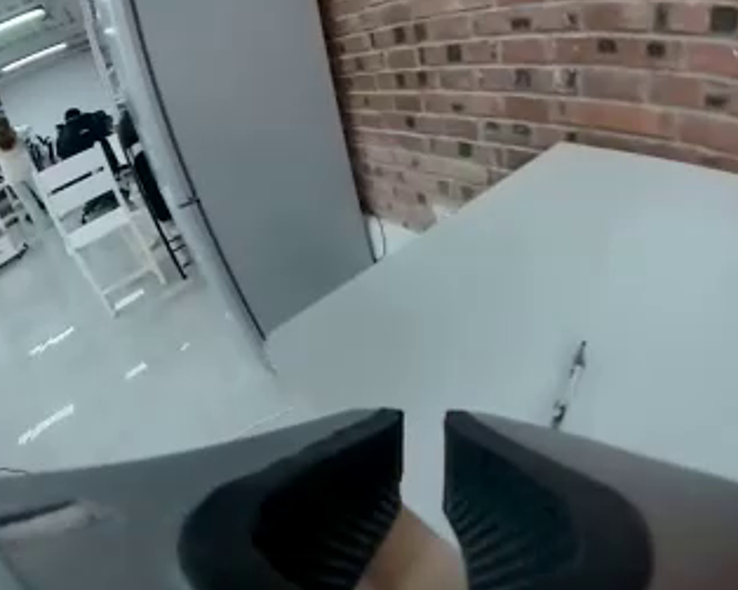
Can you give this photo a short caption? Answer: Gripper above a nearly bare table
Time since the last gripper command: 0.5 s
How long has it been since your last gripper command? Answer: 0.5 s
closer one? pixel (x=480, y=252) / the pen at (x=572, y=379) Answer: pen at (x=572, y=379)
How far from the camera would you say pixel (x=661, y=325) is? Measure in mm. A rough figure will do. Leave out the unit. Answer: 237
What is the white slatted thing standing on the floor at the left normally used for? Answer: Sitting on
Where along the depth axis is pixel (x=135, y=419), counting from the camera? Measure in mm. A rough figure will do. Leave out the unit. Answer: 1277
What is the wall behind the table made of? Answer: Brick
